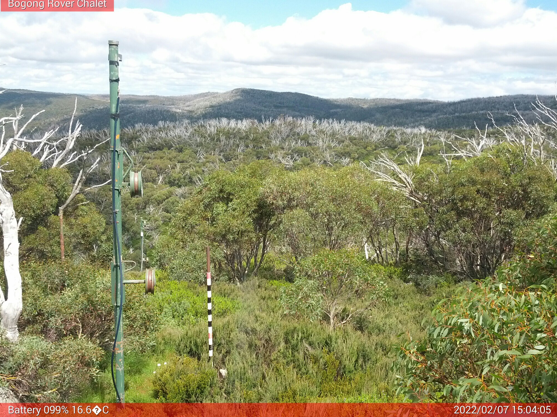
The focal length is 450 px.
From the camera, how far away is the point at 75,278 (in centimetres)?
889

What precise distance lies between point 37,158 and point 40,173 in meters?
0.70

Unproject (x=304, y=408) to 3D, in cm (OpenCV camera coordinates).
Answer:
(38, 289, 654)

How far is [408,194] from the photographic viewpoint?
759 inches

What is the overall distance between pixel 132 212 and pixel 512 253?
3732 centimetres

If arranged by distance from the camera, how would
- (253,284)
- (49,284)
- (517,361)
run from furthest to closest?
1. (253,284)
2. (49,284)
3. (517,361)

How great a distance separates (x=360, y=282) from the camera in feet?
38.0

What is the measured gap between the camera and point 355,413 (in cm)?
612

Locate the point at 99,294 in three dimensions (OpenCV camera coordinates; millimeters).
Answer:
(-3232, 1550, 8160)

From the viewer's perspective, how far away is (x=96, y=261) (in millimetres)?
17225

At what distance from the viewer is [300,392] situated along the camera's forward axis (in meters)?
7.29

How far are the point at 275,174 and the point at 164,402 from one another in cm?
1210

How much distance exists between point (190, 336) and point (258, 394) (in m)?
2.70

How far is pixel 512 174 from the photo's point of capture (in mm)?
16211

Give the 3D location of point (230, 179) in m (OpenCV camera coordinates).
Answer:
(-1.95, -1.18, 18.36)

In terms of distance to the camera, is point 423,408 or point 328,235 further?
point 328,235

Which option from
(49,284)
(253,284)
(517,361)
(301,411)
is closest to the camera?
(517,361)

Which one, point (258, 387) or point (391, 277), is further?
point (391, 277)

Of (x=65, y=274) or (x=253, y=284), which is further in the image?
(x=253, y=284)

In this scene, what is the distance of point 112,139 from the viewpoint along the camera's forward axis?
20.1 feet

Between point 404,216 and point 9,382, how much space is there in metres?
15.8

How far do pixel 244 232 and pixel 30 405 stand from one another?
11958mm

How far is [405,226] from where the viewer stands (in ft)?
64.6
